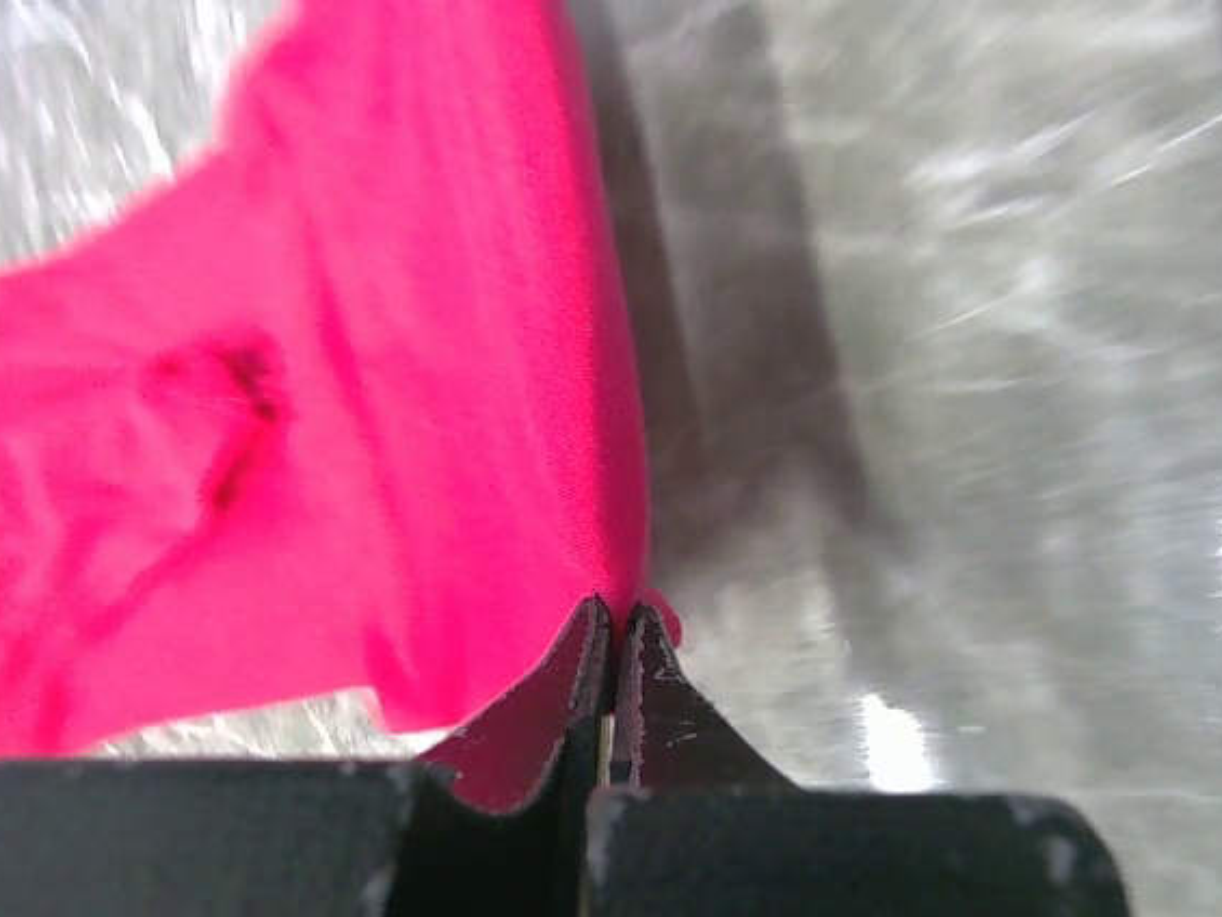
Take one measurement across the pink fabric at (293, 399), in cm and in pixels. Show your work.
True span ≈ 22.2 cm
Edges: (270, 42), (312, 694)
Span in the image = √((312 - 270)² + (694 - 42)²) = 653 px
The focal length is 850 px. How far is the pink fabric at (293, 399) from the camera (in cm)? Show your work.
Depth = focal length · true span / span in the image = 850 · 22.2 / 653 = 28.9 cm
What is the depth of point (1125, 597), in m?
0.197
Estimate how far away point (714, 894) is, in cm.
3.1
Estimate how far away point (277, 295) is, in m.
0.288
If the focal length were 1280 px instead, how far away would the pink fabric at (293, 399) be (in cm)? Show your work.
Depth = focal length · true span / span in the image = 1280 · 22.2 / 653 = 43.5 cm
